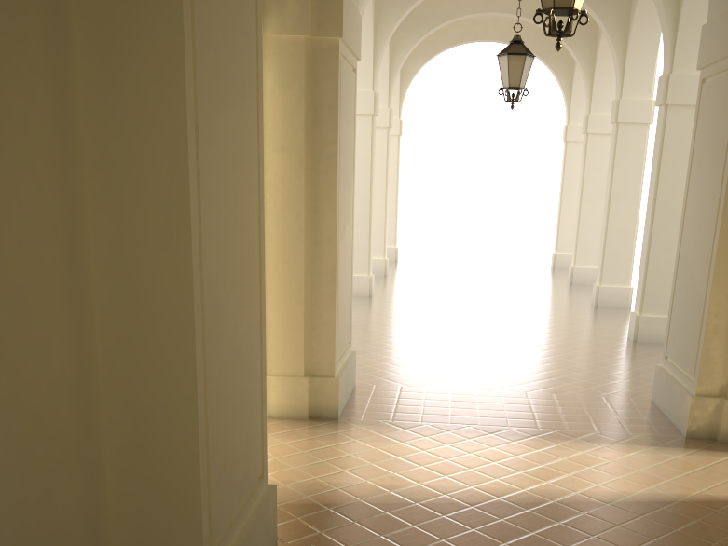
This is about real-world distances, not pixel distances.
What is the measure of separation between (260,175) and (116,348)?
1561mm

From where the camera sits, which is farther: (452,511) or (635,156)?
(635,156)

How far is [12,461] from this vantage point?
9.77ft

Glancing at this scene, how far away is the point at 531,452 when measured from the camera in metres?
7.32

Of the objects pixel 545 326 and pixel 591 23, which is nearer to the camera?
pixel 545 326

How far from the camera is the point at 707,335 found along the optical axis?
7819 millimetres

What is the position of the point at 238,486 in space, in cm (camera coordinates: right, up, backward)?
(-71, -118, -444)

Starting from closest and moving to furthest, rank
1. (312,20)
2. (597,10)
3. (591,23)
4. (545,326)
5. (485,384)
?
1. (312,20)
2. (485,384)
3. (545,326)
4. (597,10)
5. (591,23)

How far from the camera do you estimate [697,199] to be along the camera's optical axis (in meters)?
8.53

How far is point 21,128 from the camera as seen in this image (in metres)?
3.14

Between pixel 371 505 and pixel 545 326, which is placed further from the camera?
pixel 545 326

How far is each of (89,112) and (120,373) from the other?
1110 millimetres

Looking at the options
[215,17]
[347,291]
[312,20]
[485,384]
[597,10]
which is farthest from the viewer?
[597,10]

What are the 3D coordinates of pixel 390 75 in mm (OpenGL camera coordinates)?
(640, 4584, -20612)

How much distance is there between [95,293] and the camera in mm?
3708

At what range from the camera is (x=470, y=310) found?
1577 cm

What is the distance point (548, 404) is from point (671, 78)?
606cm

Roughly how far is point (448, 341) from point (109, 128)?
9.43 m

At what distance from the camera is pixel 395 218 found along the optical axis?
24777 mm

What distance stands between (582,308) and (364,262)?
14.9ft

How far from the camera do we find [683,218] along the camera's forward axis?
8.99m

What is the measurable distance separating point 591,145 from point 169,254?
1796 cm

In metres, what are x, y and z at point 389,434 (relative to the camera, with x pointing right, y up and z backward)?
(0.24, -1.55, -7.76)
